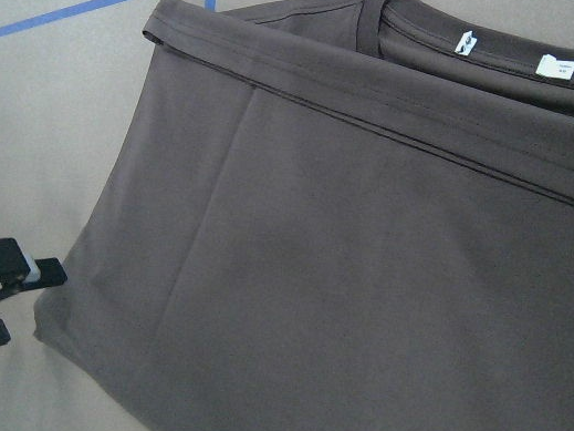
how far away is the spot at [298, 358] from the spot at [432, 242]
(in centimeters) 11.3 centimeters
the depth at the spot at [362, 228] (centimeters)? 32.4 centimeters
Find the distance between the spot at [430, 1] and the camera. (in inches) 12.8 inches
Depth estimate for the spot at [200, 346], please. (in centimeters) 36.5 centimeters
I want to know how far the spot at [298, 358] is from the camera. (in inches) 13.1 inches
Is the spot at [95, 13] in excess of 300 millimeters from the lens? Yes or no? yes
